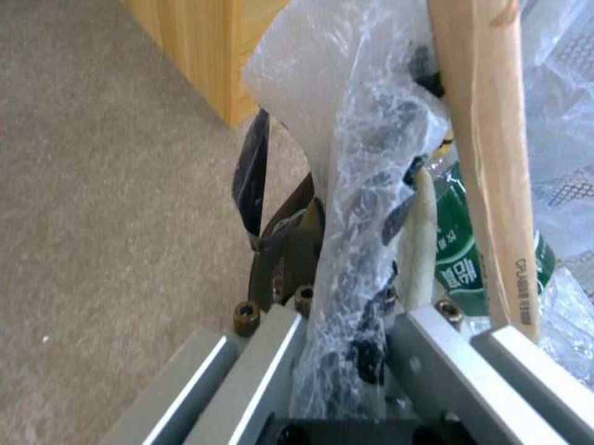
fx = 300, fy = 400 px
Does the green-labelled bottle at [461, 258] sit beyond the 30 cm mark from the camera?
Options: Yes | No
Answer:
No
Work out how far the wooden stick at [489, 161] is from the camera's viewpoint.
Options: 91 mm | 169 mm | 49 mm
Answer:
91 mm
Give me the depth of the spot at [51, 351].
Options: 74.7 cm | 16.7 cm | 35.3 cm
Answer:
35.3 cm
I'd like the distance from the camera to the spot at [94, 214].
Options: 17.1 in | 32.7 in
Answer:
17.1 in
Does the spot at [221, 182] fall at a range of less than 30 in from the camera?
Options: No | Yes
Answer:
Yes
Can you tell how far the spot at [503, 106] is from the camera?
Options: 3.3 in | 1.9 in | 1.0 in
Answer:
3.3 in
